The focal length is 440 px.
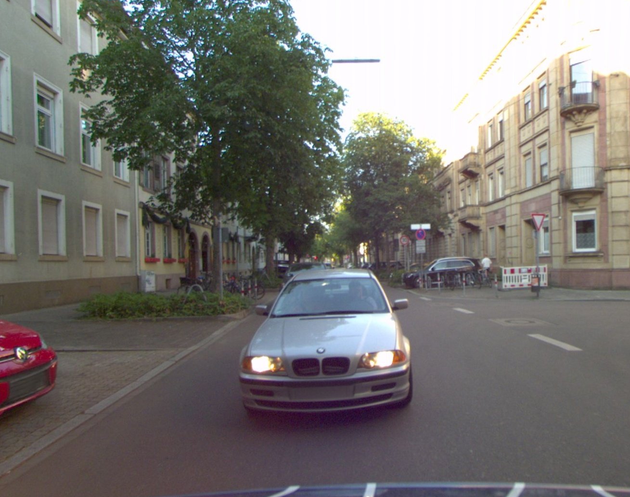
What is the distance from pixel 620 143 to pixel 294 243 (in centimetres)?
2681

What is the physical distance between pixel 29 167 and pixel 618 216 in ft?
70.1

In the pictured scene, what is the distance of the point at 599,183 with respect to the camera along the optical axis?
56.1 ft

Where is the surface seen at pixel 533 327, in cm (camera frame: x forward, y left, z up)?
(970, -524, -188)

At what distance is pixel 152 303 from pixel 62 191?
6532 millimetres

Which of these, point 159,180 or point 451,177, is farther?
point 451,177

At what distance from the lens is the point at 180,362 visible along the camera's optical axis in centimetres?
798

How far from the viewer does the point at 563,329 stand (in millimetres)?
9158

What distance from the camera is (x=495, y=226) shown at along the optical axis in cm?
2681

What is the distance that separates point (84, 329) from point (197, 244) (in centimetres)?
2079

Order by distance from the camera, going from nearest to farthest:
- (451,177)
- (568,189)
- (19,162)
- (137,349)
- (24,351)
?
(24,351) → (137,349) → (19,162) → (568,189) → (451,177)

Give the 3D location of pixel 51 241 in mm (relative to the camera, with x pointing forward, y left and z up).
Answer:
(16175, 8630, 203)

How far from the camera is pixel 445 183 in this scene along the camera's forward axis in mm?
37656

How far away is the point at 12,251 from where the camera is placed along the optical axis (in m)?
14.1

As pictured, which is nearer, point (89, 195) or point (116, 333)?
point (116, 333)

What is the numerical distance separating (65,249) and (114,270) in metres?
3.48

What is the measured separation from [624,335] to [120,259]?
1914 centimetres

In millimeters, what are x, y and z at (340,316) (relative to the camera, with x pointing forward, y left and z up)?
(6057, -412, -956)

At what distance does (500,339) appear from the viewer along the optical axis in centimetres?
827

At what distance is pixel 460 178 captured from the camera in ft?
112

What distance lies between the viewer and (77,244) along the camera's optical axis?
57.1 ft

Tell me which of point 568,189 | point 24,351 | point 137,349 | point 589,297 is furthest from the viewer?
point 568,189

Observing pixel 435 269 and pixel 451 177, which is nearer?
pixel 435 269
